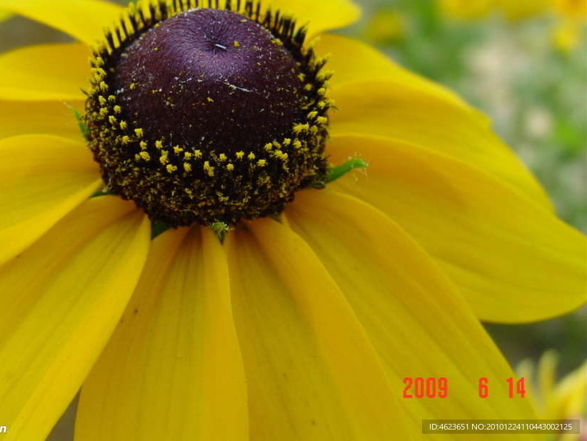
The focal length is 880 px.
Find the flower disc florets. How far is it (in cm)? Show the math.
Position in the image: (207, 110)
Endpoints: (93, 73), (323, 147)
Size in pixels = sqrt((323 - 93)**2 + (147 - 73)**2) = 242 px
True size ~ 1.6 cm
Distance from the camera = focal length * true size / size in pixels = 880 * 1.6 / 242 = 5.8 cm
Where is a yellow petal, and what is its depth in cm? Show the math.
Position in the image: (428, 127)
Endpoints: (334, 89), (549, 201)
Size in pixels = sqrt((549 - 334)**2 + (201 - 89)**2) = 242 px
True size ~ 1.9 cm
Distance from the camera = focal length * true size / size in pixels = 880 * 1.9 / 242 = 6.9 cm
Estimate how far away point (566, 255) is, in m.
0.06
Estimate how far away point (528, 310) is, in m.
0.06
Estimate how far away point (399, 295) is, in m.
0.06
